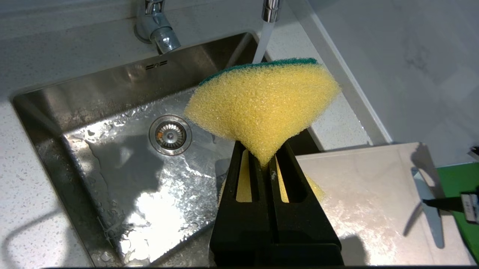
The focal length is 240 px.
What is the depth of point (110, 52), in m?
0.442
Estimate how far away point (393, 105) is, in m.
0.535
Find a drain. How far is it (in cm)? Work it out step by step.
Location: (170, 131)
Opposite edges: (149, 135), (191, 135)
Apparent size = 191 - 149 = 42 px
Actual size ≈ 10.7 cm
Distance = focal length × actual size / apparent size = 240 × 10.7 / 42 = 61.1 cm
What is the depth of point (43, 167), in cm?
36.2
